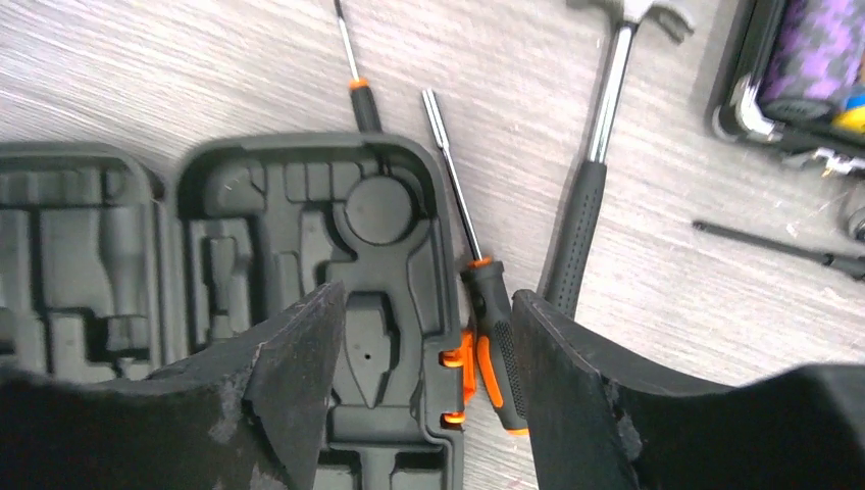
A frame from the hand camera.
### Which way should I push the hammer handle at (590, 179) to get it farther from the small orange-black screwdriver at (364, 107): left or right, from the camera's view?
right

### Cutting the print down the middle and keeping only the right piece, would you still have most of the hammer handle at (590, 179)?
yes

